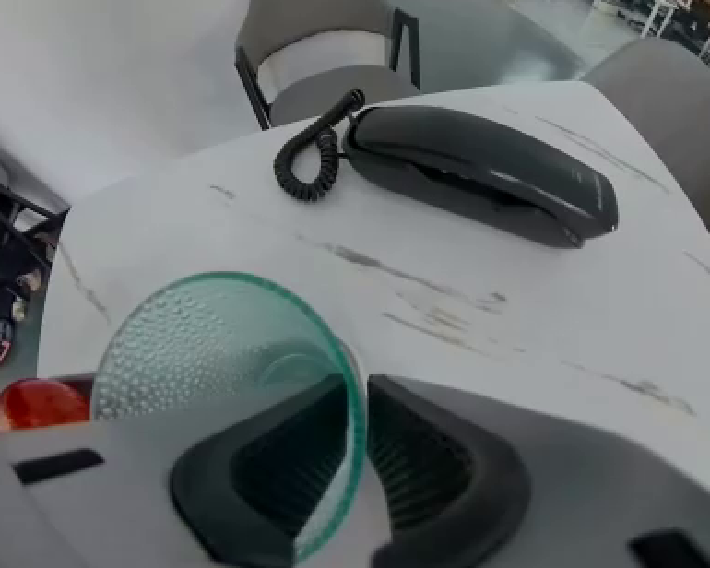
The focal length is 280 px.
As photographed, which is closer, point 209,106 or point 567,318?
point 567,318

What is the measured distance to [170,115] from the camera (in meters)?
0.860

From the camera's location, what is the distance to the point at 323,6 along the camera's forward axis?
1.951 feet

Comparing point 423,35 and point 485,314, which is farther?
point 423,35

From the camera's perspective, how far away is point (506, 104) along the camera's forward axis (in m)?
0.235

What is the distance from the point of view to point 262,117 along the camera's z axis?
2.194 feet

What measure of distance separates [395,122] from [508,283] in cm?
13.5

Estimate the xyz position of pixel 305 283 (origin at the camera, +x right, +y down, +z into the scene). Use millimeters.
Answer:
(-35, 0, 194)

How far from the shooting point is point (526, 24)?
1717mm

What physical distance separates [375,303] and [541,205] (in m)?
0.122

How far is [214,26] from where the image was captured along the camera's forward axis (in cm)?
60.8

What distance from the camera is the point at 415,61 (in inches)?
24.43

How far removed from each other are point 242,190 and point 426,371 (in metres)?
0.206

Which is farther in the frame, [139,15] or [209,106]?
[209,106]

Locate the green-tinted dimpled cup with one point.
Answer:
(216,338)

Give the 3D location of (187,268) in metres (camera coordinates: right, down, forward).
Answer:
(-0.137, -0.010, 0.206)

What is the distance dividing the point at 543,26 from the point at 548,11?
669 mm

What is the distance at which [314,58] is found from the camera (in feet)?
2.612
